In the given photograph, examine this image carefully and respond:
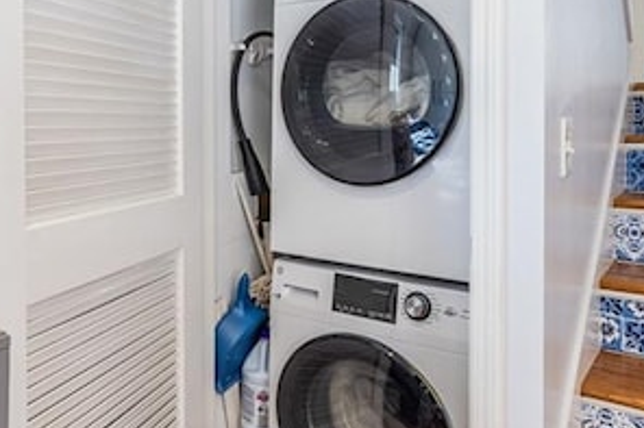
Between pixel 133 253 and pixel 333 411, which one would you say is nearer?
pixel 133 253

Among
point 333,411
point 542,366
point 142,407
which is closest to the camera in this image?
point 542,366

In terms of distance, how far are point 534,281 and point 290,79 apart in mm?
809

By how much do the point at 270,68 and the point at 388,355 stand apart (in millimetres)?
959

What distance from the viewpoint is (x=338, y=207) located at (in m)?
1.55

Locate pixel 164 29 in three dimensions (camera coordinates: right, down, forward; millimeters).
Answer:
(-385, -450, 1345)

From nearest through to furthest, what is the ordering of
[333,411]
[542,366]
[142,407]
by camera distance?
[542,366], [142,407], [333,411]

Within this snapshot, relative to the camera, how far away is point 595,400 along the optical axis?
4.49 feet

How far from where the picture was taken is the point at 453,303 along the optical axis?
1.42 meters

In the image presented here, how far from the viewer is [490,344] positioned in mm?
1196

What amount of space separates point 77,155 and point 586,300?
3.90 ft

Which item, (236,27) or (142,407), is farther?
(236,27)

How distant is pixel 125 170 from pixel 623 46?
1732 millimetres

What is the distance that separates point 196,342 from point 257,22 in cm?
102

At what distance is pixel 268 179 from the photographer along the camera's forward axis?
1871 millimetres

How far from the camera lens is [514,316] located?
3.80 feet

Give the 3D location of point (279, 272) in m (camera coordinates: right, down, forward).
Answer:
(-0.13, 0.15, 1.66)

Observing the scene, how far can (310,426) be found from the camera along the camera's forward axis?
5.44ft

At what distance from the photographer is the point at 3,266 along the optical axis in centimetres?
93

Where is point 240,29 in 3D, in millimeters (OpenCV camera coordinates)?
(-262, -585, 1766)

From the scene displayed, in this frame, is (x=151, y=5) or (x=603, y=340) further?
(x=603, y=340)

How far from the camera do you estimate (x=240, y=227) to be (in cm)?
182

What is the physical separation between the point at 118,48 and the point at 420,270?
868 mm
